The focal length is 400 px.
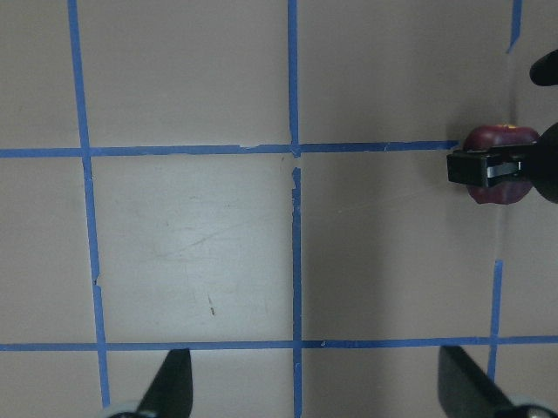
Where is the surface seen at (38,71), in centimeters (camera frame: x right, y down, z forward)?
(-27.0, -15.5, 44.8)

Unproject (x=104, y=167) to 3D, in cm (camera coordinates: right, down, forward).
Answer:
(-20.4, -5.0, 46.5)

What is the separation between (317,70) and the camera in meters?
0.45

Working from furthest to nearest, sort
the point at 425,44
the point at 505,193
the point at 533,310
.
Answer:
1. the point at 533,310
2. the point at 425,44
3. the point at 505,193

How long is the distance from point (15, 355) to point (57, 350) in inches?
2.15

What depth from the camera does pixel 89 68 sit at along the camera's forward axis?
448 millimetres

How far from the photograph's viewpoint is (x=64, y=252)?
0.48 metres

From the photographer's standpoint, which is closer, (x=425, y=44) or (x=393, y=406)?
(x=425, y=44)

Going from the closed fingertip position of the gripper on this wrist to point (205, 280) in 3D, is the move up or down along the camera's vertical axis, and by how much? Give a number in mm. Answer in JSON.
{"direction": "down", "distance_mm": 27}

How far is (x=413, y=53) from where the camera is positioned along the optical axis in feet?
1.46

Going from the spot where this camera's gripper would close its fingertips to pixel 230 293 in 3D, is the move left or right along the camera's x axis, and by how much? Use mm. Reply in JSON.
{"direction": "left", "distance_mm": 74}

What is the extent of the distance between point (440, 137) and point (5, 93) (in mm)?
493

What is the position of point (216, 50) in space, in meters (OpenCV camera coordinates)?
(-0.071, -0.177, 0.445)

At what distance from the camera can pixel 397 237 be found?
0.48 m

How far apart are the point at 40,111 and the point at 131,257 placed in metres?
0.19

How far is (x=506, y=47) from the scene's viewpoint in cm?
44.4

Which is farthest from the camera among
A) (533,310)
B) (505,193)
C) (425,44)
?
(533,310)

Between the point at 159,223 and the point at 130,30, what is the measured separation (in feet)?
0.71

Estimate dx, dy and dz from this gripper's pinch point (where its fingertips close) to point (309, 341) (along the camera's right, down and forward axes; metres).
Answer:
(0.023, 0.104, 0.338)

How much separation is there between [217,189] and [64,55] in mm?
223

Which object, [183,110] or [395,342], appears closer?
[183,110]

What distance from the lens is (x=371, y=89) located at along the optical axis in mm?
452

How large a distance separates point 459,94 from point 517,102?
67 mm

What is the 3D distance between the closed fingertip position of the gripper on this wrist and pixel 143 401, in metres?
0.07

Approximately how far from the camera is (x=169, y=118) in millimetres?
457

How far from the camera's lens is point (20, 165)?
46.4cm

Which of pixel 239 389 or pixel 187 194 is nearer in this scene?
pixel 187 194
